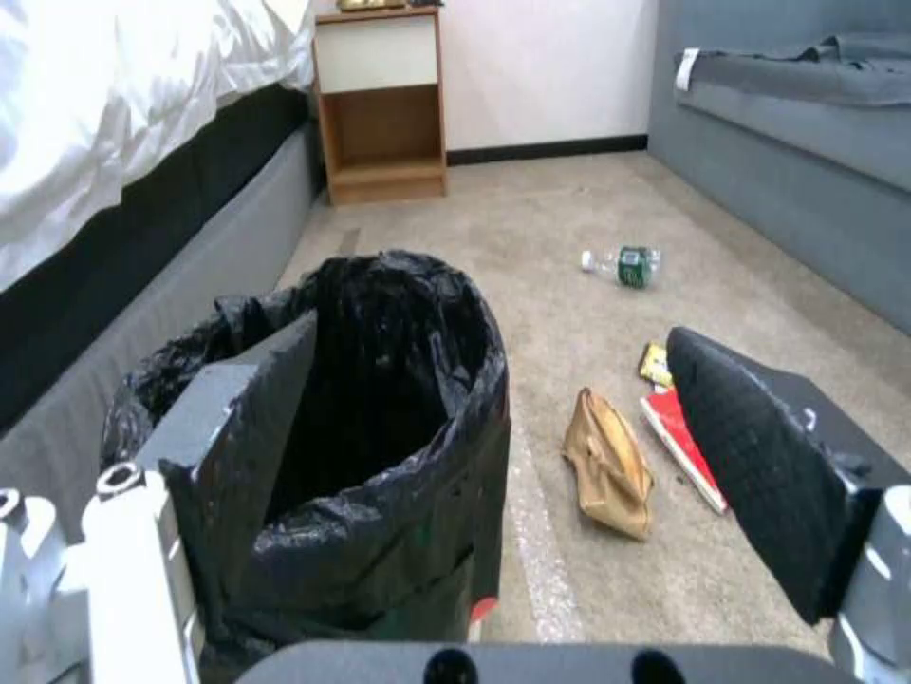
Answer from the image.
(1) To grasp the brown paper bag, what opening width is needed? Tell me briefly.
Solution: The brown paper bag is approximately 84 mm in width.
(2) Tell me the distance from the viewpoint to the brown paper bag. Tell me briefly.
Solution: From the viewpoint of this photo, the brown paper bag is 613 mm away.
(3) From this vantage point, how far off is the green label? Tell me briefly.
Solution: The z-distance from the camera to the green label is 1025 mm.
